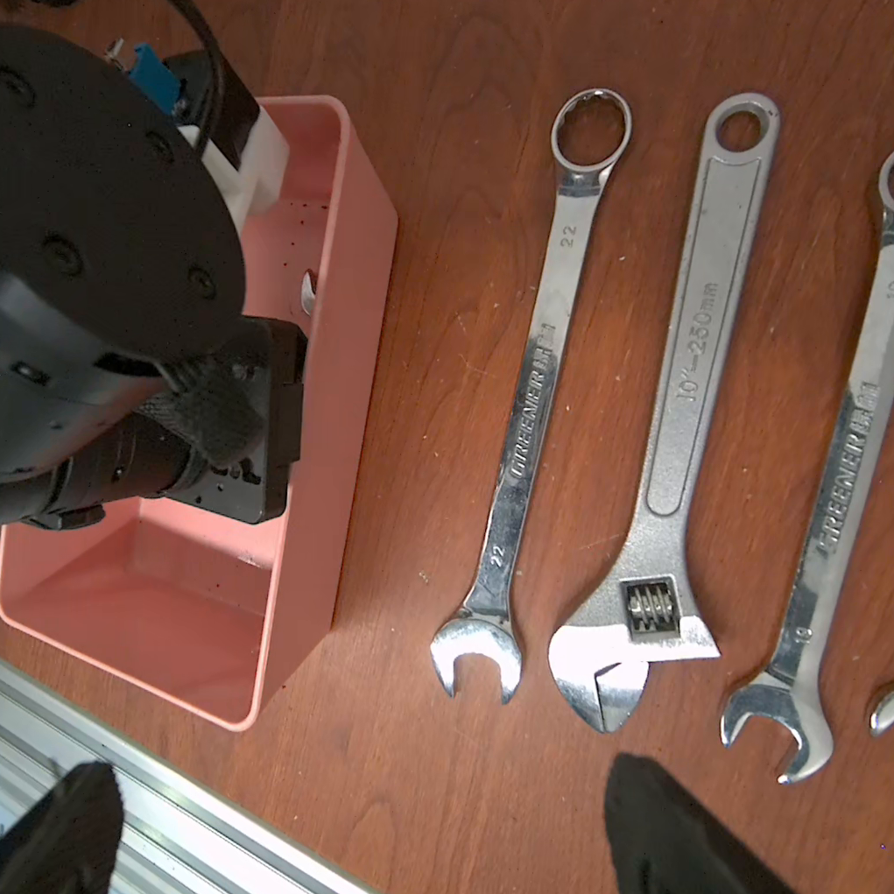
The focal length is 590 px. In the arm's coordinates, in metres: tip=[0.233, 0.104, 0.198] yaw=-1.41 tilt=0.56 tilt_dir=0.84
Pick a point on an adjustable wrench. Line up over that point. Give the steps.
Adjustable wrench: at (637, 622)
Spot straight below the gripper: (531, 570)
Gap right in the picture ≈ 0.045 m
Gap up in the picture ≈ -0.014 m
Picture right, in the arm's axes = (cos(yaw), sin(yaw)) = (cos(-1.41), sin(-1.41)) = (0.160, -0.987)
Picture up, in the arm's axes = (-sin(yaw), cos(yaw)) = (0.987, 0.160)
Move = gap right × picture right + gap up × picture up = 0.045 × (0.160, -0.987) + (-0.014) × (0.987, 0.160) = (-0.007, -0.047) m
Target = tip + move = (0.233, 0.104) + (-0.007, -0.047) = (0.226, 0.057) m
Length of the move = √((-0.007)² + (-0.047)²) = 0.048 m
Lined up before moving (within 0.02 m)? 0.048 ≥ 0.02, so no
